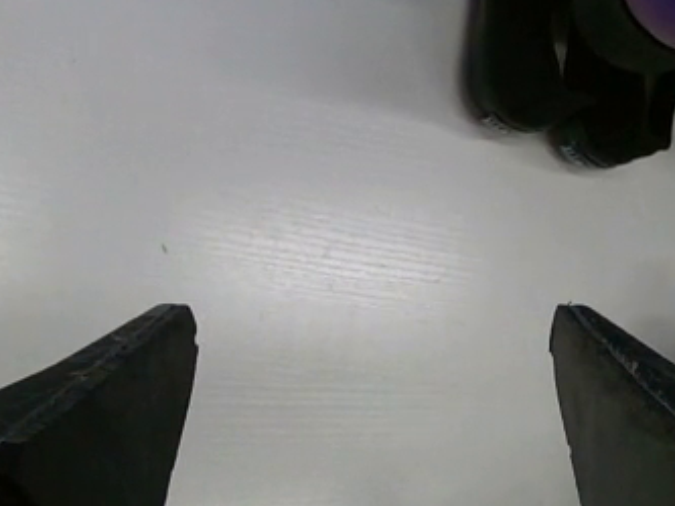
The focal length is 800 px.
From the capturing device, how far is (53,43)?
1.275 feet

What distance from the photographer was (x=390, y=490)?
0.449 metres

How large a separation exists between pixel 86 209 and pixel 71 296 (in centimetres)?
4.2

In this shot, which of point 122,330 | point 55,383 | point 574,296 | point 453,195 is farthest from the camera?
point 574,296

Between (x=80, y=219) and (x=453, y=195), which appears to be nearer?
(x=80, y=219)

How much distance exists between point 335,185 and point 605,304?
0.677 ft

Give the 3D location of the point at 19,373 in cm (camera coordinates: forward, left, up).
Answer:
(37.8, 14.6, -5.5)

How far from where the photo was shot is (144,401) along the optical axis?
0.127 m

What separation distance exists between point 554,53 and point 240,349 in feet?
0.749

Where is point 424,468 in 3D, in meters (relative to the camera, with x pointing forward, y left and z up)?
(0.459, -0.051, -0.124)

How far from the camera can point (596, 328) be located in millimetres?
122

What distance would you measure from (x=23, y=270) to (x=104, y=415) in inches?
11.58

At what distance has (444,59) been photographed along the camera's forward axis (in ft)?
1.558

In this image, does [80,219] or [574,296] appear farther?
[574,296]

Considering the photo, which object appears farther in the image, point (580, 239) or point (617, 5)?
point (580, 239)

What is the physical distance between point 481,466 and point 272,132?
0.761 feet

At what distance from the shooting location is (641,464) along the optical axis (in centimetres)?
9.5

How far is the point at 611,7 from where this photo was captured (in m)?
0.327

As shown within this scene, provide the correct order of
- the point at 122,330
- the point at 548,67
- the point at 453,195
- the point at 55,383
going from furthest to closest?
the point at 453,195, the point at 548,67, the point at 122,330, the point at 55,383

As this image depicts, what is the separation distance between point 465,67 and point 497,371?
0.187 metres

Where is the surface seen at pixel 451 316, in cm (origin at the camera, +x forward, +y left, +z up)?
(47.0, -6.8, -3.8)

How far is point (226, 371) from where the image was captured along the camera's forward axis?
1.363 ft

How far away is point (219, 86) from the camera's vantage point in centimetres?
42.0
